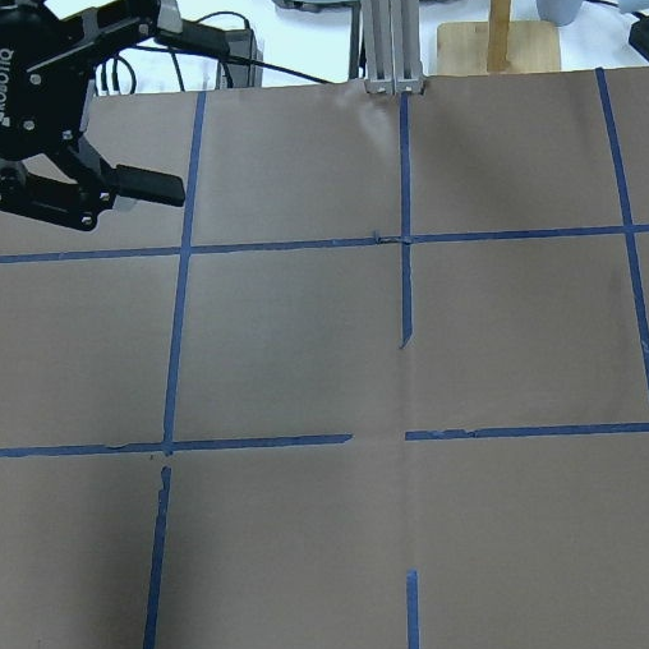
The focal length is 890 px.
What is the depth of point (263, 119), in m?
1.064
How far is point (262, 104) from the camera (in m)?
1.082
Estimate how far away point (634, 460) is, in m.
0.864
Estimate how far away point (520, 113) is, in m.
1.042
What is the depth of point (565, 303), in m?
0.940
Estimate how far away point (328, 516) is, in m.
0.854
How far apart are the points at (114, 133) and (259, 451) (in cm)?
47.3
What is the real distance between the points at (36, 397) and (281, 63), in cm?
59.1
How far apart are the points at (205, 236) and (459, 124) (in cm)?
32.4
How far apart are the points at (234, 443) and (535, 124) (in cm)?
51.6
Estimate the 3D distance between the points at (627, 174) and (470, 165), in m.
0.176
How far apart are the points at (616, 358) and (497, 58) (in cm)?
48.7
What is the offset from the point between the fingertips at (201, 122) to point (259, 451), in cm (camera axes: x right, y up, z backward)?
-2.6, -18.0, -39.9
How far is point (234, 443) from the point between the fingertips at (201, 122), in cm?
44.5
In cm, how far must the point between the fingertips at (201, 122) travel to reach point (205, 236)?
52.4
